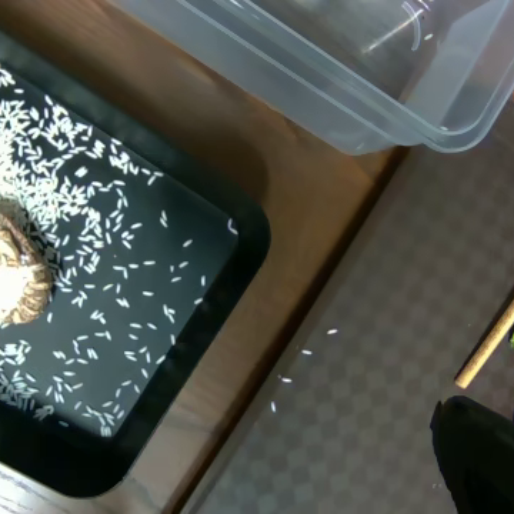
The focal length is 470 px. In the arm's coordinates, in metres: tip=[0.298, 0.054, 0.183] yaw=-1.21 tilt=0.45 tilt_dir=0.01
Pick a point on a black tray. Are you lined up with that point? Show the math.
Black tray: pixel (186, 309)
Going straight down, the gripper lands at: (165, 302)
Error right in the picture ≈ 0.013 m
Error up in the picture ≈ -0.004 m
Picture right, in the arm's axes = (cos(yaw), sin(yaw)) = (cos(-1.21), sin(-1.21)) = (0.353, -0.936)
Picture up, in the arm's axes = (-sin(yaw), cos(yaw)) = (0.936, 0.353)
Move = error right × picture right + error up × picture up = 0.013 × (0.353, -0.936) + (-0.004) × (0.936, 0.353) = (0.001, -0.014) m
Target = tip + move = (0.298, 0.054) + (0.001, -0.014) = (0.299, 0.040) m
Distance to move = √(0.001² + (-0.014)²) = 0.014 m
Lined up (within 0.02 m)? 0.014 < 0.02, so yes
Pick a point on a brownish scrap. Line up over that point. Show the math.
Brownish scrap: pixel (4, 260)
Going straight down, the gripper lands at: (165, 302)
Error right in the picture ≈ -0.086 m
Error up in the picture ≈ 0.026 m
Picture right, in the arm's axes = (cos(yaw), sin(yaw)) = (cos(-1.21), sin(-1.21)) = (0.353, -0.936)
Picture up, in the arm's axes = (-sin(yaw), cos(yaw)) = (0.936, 0.353)
Move = error right × picture right + error up × picture up = -0.086 × (0.353, -0.936) + 0.026 × (0.936, 0.353) = (-0.006, 0.090) m
Target = tip + move = (0.298, 0.054) + (-0.006, 0.090) = (0.292, 0.144) m
Distance to move = √((-0.006)² + 0.090²) = 0.090 m
Lined up before moving (within 0.02 m)? 0.090 ≥ 0.02, so no
